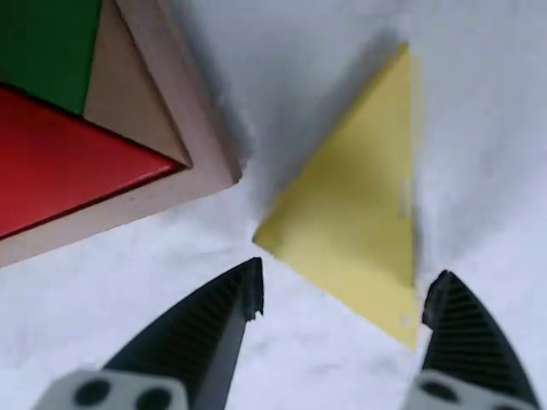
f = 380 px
depth of the surface at (234, 297)
Answer: roughly 10.5 cm
how far away is the yellow triangle located at (360, 213) from the camera in this shot
Answer: roughly 12.0 cm
Estimate how far from the lens the surface at (528, 40) is.
Answer: roughly 9.9 cm
In three-dimensional space, how far apart are the surface at (185, 207) and the yellow triangle located at (360, 213)?
Answer: roughly 6.0 cm
What is the distance between the camera and the surface at (277, 286)?
Answer: roughly 14.7 cm
Camera-to-surface at (484, 91) range?
Answer: roughly 10.6 cm
For this image, determine the depth of the surface at (65, 138).
Answer: roughly 11.8 cm
